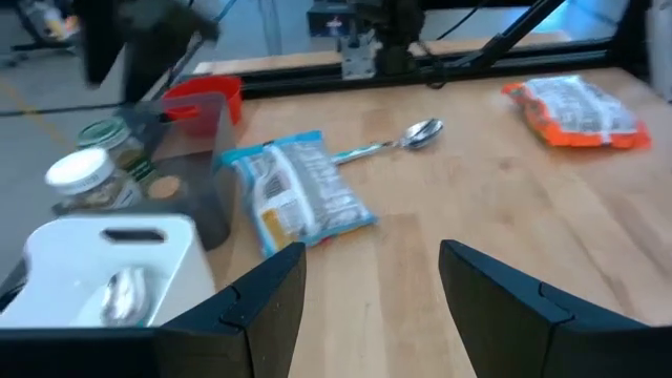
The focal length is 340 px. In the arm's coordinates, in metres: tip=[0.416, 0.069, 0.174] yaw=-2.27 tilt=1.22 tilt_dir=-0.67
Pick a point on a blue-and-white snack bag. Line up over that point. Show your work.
Blue-and-white snack bag: at (299, 194)
Where the gripper would land: below the image
Gap right in the image ≈ -0.060 m
Gap up in the image ≈ 0.181 m
Image right, in the arm's axes = (cos(yaw), sin(yaw)) = (cos(-2.27), sin(-2.27)) = (-0.644, -0.765)
Image up, in the arm's axes = (-sin(yaw), cos(yaw)) = (0.765, -0.644)
Move = gap right × image right + gap up × image up = -0.060 × (-0.644, -0.765) + 0.181 × (0.765, -0.644) = (0.177, -0.071) m
Goal = tip + move = (0.416, 0.069) + (0.177, -0.071) = (0.593, -0.002) m
Length of the move = √(0.177² + (-0.071)²) = 0.191 m
Already lined up (within 0.02 m)? 0.191 ≥ 0.02, so no
